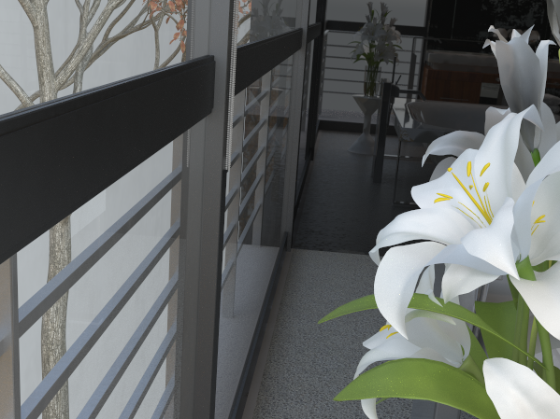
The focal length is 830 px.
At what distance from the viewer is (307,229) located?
13.7 feet

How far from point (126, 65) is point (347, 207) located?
8.82ft

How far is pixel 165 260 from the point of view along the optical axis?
137cm

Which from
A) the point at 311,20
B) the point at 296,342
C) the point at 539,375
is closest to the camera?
the point at 539,375

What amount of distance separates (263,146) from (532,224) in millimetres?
2818

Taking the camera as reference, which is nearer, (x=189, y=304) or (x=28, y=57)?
(x=28, y=57)

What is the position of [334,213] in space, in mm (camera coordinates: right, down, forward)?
(270, 20, 4139)

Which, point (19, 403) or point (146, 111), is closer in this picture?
point (146, 111)

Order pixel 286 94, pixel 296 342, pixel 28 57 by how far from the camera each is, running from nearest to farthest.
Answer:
1. pixel 28 57
2. pixel 296 342
3. pixel 286 94

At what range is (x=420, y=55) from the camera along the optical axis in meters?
3.94

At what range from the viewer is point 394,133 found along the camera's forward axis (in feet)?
13.2

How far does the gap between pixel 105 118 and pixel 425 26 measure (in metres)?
3.35

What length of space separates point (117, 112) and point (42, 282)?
960mm

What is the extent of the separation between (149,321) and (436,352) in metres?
1.65

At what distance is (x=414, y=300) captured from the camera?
73 cm

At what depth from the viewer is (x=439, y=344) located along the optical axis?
31.5 inches

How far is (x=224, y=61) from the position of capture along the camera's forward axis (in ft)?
4.48

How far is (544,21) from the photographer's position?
3856mm

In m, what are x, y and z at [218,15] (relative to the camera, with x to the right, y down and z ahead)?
(-0.10, -0.31, 1.35)

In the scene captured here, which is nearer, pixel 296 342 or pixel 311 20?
pixel 296 342

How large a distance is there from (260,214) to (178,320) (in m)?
1.40

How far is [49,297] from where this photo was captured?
3.10 meters

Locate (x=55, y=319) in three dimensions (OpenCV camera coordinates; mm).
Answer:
(-2207, 1086, 8104)
